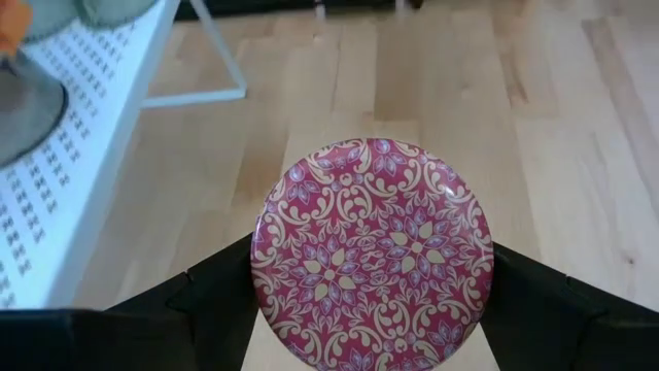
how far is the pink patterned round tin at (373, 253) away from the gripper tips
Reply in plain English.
The straight-line distance between the gripper tips and the pink patterned round tin at (373, 253) is 27 millimeters.

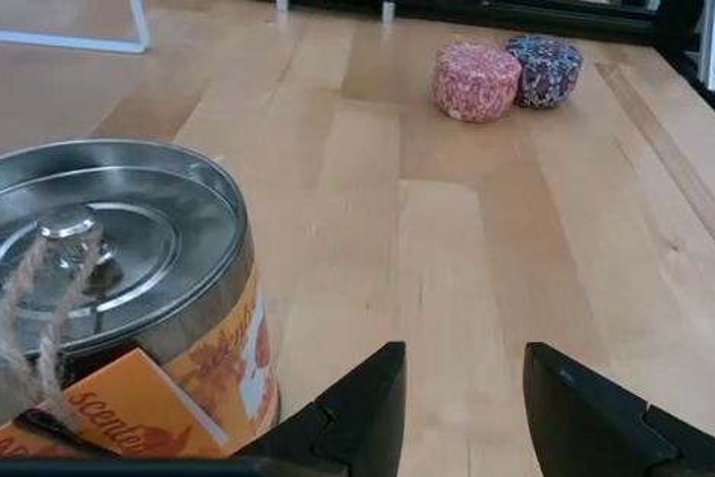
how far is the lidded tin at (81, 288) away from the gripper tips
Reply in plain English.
The straight-line distance between the gripper tips and the lidded tin at (81, 288) is 80 millimeters.

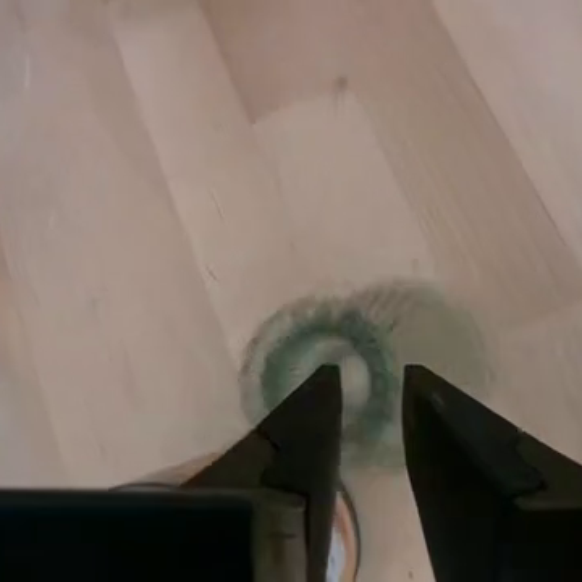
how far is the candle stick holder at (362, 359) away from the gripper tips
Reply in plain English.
The straight-line distance between the gripper tips and the candle stick holder at (362, 359) is 104 millimeters.

